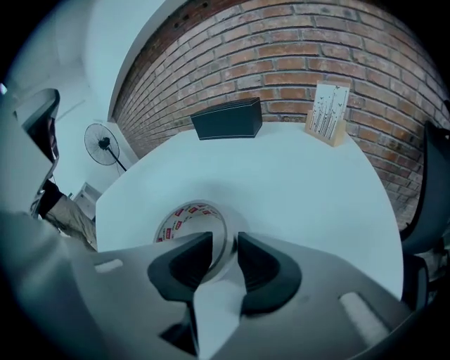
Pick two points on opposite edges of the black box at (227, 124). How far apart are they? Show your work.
Real span ≈ 9.7 cm
Edges: (224, 103), (229, 137)
Span in pixels = √((229 − 224)² + (137 − 103)²) = 34 px
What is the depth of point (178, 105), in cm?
63.5
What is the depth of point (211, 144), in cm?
32.7
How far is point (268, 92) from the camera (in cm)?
37.1
